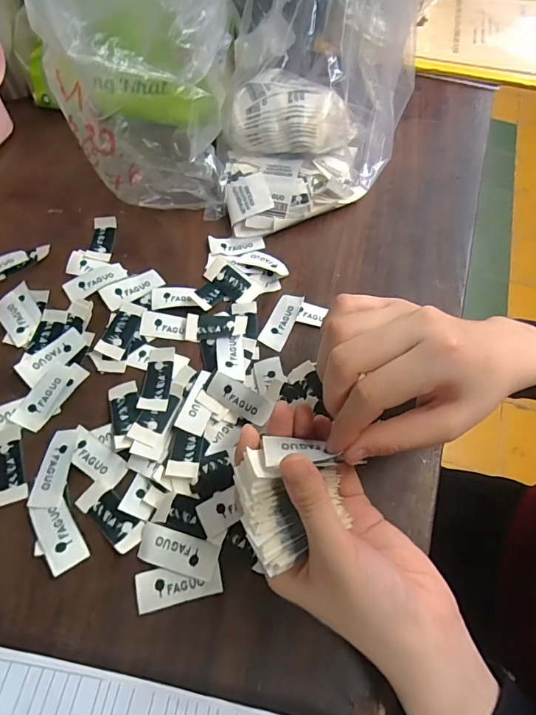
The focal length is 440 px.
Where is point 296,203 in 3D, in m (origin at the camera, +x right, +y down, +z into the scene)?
(0.024, -0.131, 0.359)

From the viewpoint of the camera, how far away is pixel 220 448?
0.965ft

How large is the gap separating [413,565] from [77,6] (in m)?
0.371

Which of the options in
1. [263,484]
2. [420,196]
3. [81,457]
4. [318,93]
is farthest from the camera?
[420,196]

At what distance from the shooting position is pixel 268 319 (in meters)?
0.343

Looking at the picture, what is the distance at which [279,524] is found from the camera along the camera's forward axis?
0.753ft

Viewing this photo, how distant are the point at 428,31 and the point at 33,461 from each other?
0.628m

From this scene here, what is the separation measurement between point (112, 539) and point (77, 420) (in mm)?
81

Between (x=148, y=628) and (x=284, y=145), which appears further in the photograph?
(x=284, y=145)

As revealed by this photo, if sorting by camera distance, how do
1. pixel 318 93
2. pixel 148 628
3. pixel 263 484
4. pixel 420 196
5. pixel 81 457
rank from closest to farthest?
pixel 263 484, pixel 148 628, pixel 81 457, pixel 318 93, pixel 420 196

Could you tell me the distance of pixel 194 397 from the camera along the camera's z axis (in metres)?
0.301

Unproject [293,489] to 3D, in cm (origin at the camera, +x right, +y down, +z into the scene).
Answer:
(1.3, 6.5, 22.2)

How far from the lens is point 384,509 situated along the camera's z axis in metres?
0.282

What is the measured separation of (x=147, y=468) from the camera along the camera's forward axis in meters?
0.288

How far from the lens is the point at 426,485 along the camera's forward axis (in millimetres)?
289

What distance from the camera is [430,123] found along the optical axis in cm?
44.4

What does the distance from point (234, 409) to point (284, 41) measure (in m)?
0.372

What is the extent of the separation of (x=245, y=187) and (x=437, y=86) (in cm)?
30.0

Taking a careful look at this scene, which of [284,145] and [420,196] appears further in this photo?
[420,196]

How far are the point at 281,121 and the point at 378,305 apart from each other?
0.205 m

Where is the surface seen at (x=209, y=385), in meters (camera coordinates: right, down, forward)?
(-0.040, 0.018, 0.304)

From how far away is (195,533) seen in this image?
274mm
